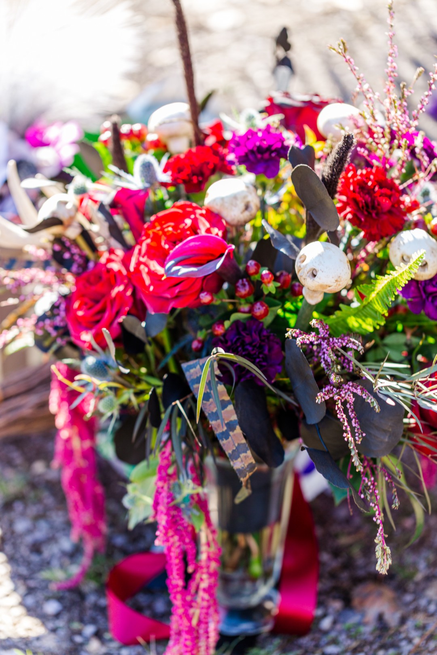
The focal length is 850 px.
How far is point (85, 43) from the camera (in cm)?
110.4
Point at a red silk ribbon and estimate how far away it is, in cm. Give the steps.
Pixel: (289, 582)
Opposite edges: (108, 608), (316, 563)
Size in the image = √((316 - 108)² + (608 - 563)²) = 213 px
Actual size ≈ 25.9 cm
Depth = focal length × actual size / size in the image = 850 × 25.9 / 213 = 103.4 cm
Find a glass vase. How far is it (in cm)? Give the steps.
Pixel: (250, 541)
Opposite edges: (246, 633), (258, 464)
Size in the image = √((258 - 246)² + (633 - 464)²) = 169 px
Actual size ≈ 20.0 cm
Depth = focal length × actual size / size in the image = 850 × 20.0 / 169 = 100.6 cm
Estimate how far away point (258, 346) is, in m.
0.76
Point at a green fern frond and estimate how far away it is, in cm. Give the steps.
Pixel: (373, 301)
Opposite edges: (333, 335), (424, 255)
Size in the image = √((424 - 333)² + (335 - 255)²) = 121 px
Actual size ≈ 10.5 cm
Depth = focal length × actual size / size in the image = 850 × 10.5 / 121 = 73.8 cm
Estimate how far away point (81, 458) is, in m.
1.07
